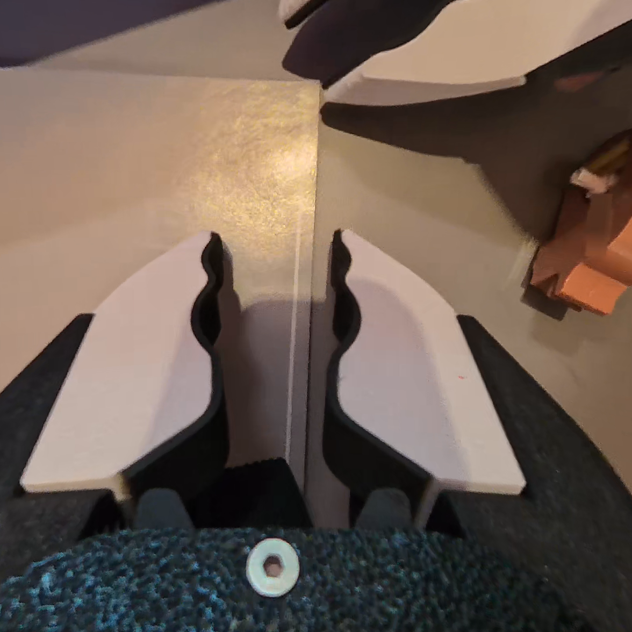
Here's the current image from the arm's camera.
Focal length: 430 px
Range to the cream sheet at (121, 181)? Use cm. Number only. 14.1
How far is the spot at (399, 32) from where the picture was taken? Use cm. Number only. 14.5
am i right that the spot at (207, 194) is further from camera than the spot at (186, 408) yep
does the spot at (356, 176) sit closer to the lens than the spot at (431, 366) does nope
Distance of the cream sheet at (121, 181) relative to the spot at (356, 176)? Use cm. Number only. 8.2
